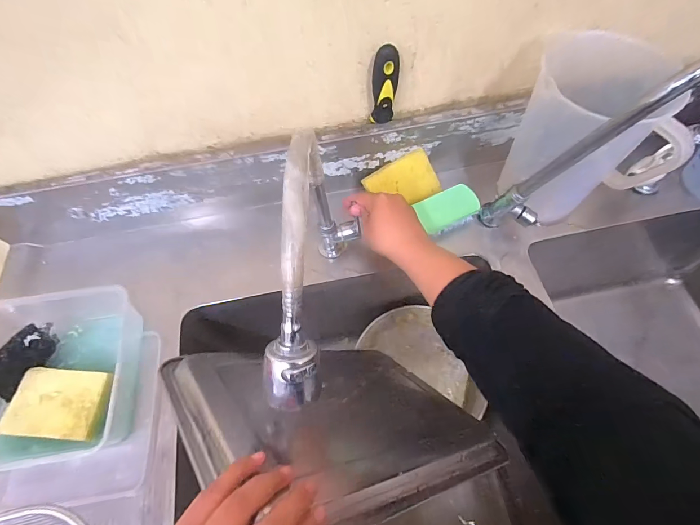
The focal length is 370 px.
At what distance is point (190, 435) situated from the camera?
319 mm

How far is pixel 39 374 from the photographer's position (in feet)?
1.495

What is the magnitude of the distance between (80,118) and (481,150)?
56.0 centimetres

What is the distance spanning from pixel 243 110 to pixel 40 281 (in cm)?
44.3

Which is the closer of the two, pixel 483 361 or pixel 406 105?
pixel 483 361

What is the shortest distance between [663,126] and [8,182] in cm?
80.8

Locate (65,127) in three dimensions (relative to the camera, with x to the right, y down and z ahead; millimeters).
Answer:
(-360, -171, 470)

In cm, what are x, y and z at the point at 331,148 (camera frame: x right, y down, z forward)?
(-2.6, -16.0, 52.1)

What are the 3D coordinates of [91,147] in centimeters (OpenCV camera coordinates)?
(-34.3, -15.3, 49.2)

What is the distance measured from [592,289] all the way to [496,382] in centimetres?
51.7

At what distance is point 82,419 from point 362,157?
484mm

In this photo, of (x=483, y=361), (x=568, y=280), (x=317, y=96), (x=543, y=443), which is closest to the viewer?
(x=543, y=443)

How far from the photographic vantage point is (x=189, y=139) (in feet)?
1.622

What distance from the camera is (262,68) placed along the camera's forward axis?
0.440m

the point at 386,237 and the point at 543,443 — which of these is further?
the point at 386,237

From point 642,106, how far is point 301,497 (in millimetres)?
431

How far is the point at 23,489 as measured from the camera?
44.2 cm

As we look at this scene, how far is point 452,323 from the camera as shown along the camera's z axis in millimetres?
370

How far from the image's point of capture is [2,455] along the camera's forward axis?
1.385 feet

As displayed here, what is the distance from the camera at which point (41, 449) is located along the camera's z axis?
0.433 metres

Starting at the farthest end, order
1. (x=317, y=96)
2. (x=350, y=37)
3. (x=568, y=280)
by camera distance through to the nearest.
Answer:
(x=568, y=280) > (x=317, y=96) > (x=350, y=37)

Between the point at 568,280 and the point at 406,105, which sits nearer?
the point at 406,105

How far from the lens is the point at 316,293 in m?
0.657
